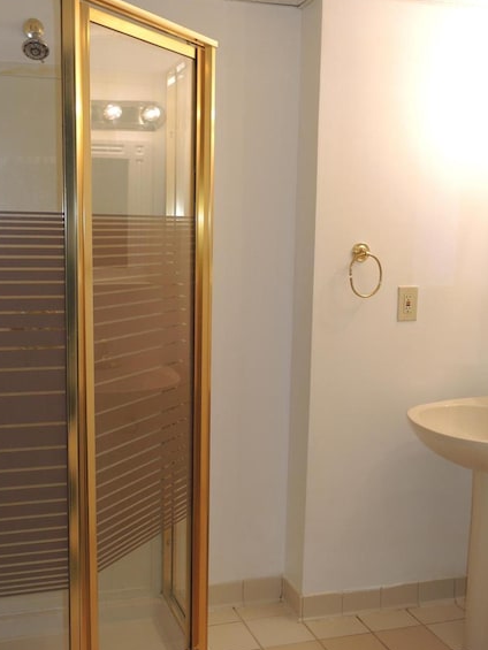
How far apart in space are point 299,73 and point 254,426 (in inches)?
53.6

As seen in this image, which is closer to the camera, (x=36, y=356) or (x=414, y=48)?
(x=36, y=356)

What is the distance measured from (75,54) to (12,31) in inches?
6.2

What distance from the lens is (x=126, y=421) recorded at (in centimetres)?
224

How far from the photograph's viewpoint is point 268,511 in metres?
3.21

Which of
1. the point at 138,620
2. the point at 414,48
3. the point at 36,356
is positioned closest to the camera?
the point at 36,356

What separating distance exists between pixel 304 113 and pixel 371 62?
29 centimetres

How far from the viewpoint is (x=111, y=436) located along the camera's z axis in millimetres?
2185

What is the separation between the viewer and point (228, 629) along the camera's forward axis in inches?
119

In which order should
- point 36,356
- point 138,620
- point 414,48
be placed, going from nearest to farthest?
point 36,356, point 138,620, point 414,48

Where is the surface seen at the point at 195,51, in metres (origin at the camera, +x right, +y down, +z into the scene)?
(-0.15, -0.82, 2.41)

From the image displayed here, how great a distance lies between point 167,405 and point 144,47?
1.03m

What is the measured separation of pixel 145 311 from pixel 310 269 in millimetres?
880

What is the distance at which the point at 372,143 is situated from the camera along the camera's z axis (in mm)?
2980

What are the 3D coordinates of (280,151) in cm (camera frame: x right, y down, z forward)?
(14, -66, 307)

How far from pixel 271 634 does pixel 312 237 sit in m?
1.50

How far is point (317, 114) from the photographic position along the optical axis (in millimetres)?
2919

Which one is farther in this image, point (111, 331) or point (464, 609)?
point (464, 609)

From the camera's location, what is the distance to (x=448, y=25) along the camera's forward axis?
3024 millimetres

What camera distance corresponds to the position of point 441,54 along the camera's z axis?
3.03m

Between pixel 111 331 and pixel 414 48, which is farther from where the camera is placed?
pixel 414 48

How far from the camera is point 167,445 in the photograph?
2.44 meters

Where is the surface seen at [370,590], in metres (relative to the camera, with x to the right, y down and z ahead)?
(0.51, 1.07, 3.19)
